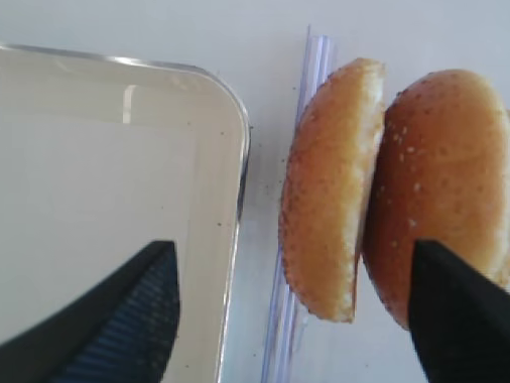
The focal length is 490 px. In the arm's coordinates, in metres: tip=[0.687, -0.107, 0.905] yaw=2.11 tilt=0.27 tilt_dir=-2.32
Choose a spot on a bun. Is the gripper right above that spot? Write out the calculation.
Bun: pixel (334, 151)
Where the gripper would land: (298, 248)
Error right in the picture ≈ 0.010 m
Error up in the picture ≈ 0.029 m
Picture right, in the arm's axes = (cos(yaw), sin(yaw)) = (cos(2.11), sin(2.11)) = (-0.513, 0.858)
Picture up, in the arm's axes = (-sin(yaw), cos(yaw)) = (-0.858, -0.513)
Move = error right × picture right + error up × picture up = 0.010 × (-0.513, 0.858) + 0.029 × (-0.858, -0.513) = (-0.030, -0.006) m
Goal = tip + move = (0.687, -0.107) + (-0.030, -0.006) = (0.657, -0.113) m
Length of the move = √((-0.030)² + (-0.006)²) = 0.031 m
Lined up (within 0.02 m)? 0.031 ≥ 0.02, so no
